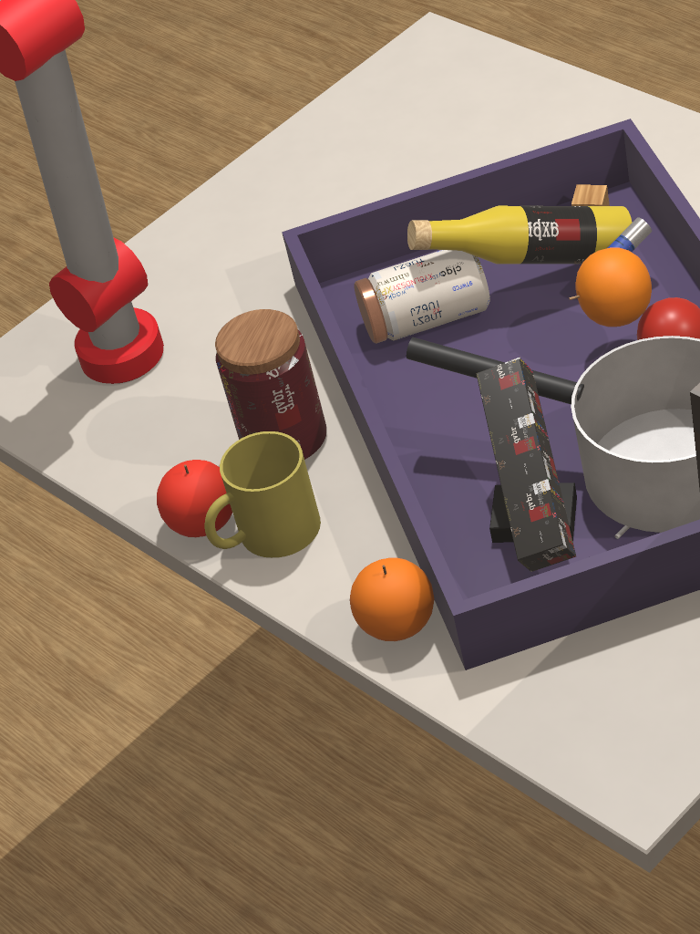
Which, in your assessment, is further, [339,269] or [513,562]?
[339,269]

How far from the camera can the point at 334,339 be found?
2.249 metres

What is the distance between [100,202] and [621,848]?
84.4cm

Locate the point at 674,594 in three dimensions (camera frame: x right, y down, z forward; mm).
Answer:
(295, 115, 2022)

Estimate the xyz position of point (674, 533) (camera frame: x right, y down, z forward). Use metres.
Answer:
(0.288, 0.059, 1.980)

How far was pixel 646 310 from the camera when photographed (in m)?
2.203

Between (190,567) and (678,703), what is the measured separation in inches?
19.95

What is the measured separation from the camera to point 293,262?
93.09 inches

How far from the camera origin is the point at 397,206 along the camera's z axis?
2394 mm

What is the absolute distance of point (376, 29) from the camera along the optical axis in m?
4.209

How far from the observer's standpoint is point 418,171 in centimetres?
254.8

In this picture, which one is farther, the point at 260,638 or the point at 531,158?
the point at 260,638

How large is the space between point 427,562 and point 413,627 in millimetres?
61

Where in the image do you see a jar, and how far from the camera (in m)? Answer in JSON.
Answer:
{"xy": [270, 378], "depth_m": 2.151}

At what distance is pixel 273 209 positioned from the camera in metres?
2.545

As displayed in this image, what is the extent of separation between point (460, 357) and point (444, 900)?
3.064 ft

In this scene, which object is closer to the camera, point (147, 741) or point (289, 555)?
point (289, 555)

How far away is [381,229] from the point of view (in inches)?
94.78
